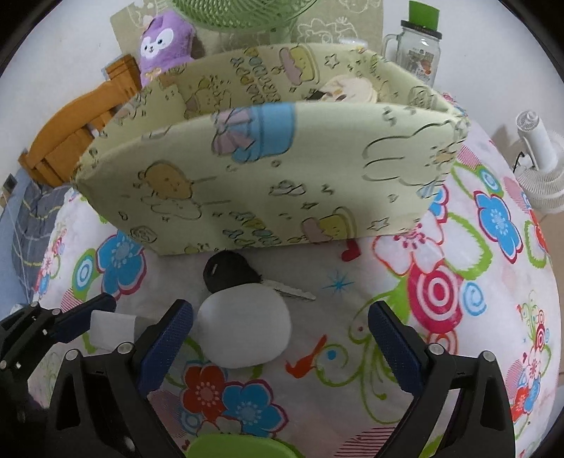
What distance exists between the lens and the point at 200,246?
0.136 metres

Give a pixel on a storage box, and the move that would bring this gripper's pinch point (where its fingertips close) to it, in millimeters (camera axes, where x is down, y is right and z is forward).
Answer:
(267, 175), offset (-62, -6, -47)

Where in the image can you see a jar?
(420, 53)

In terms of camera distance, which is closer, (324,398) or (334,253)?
(324,398)

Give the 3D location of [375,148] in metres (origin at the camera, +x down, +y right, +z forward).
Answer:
(-0.035, 0.036, 0.072)

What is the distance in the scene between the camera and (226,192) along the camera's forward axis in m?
0.088

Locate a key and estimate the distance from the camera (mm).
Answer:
(233, 273), 138 mm

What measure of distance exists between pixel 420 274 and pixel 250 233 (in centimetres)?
11.8

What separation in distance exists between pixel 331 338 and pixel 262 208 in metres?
0.084

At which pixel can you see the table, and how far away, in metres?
[336,314], 0.123 metres

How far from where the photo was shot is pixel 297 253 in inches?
5.69

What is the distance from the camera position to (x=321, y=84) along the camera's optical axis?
6.45 inches

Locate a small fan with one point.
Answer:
[539, 158]

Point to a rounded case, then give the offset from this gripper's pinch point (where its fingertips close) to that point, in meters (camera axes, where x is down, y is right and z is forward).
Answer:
(245, 328), offset (0.010, -0.020, -0.021)

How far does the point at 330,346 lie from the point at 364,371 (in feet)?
0.087

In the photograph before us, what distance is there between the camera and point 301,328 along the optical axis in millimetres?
121

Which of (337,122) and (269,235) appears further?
(269,235)

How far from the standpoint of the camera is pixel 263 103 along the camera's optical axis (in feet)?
0.594

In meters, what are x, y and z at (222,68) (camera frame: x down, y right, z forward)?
(-0.158, -0.053, 0.146)

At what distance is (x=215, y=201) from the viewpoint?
0.093 m

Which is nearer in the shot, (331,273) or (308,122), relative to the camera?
(308,122)

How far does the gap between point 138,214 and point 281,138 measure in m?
0.085

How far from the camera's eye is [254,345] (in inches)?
4.08
